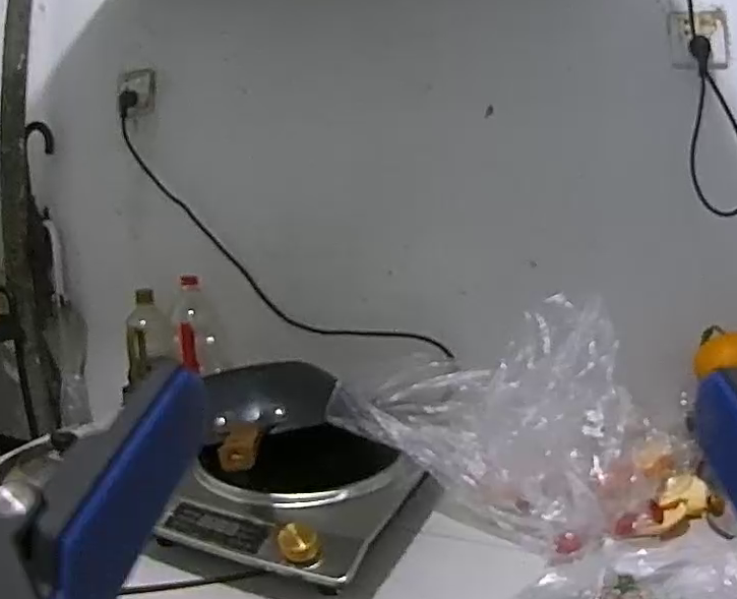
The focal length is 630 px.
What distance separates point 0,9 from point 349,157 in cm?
97.6

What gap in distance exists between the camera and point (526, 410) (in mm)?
657

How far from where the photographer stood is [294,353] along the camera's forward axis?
1077mm

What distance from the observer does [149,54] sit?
3.591 feet

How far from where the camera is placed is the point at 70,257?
1.218 m

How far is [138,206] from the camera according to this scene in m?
1.143

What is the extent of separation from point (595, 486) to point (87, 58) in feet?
3.959

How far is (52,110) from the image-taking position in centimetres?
119.5

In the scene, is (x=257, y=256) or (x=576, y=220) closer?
(x=576, y=220)

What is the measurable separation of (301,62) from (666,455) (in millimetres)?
832

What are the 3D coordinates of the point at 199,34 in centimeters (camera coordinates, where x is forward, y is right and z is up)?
(105.4, -32.5, 47.7)

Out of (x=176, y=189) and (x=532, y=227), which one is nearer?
(x=532, y=227)

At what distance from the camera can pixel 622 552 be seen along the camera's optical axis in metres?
0.558

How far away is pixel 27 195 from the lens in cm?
119.0

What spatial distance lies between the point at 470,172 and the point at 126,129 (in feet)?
2.216

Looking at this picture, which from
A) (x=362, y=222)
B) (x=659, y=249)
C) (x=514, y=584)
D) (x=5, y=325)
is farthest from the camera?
(x=5, y=325)

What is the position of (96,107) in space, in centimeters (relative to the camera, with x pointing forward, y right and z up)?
(115.2, -56.9, 36.9)

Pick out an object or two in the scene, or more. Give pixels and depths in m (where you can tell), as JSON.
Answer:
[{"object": "induction cooker", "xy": [296, 520], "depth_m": 0.638}, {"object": "black wok", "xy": [274, 397], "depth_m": 0.815}, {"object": "orange", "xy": [728, 355]}]
